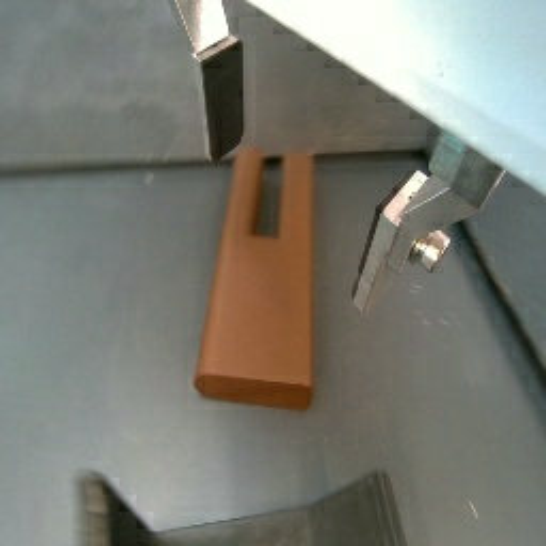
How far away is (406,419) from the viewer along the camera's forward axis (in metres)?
0.184

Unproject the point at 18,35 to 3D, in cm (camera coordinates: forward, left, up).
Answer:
(25.6, 19.2, 13.9)

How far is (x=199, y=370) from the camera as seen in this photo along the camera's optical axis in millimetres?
172

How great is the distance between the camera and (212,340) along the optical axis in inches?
6.99

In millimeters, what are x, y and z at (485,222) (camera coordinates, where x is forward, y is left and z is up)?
(242, -160, 29)

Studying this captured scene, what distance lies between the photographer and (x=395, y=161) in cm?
30.2

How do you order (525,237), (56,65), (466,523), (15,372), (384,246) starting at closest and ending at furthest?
(384,246), (466,523), (15,372), (525,237), (56,65)

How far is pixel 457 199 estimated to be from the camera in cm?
9.4

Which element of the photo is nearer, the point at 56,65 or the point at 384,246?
the point at 384,246

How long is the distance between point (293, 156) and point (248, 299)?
11.0 centimetres

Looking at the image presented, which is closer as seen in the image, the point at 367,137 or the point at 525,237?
the point at 525,237

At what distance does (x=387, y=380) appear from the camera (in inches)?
7.69

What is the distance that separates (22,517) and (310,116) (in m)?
0.273

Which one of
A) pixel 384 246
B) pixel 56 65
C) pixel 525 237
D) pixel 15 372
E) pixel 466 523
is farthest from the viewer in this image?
pixel 56 65

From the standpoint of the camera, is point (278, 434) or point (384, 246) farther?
point (278, 434)

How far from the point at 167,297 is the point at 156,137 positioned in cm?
11.4

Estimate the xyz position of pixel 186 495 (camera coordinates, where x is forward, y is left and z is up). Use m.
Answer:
(0.161, 0.039, -0.081)

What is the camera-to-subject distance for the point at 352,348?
20.5cm

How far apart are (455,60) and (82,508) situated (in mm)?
124

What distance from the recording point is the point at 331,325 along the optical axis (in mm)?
213

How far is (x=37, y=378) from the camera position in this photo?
0.618 feet

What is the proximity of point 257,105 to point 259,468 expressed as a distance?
8.31 inches

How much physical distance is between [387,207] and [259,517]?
0.388 ft
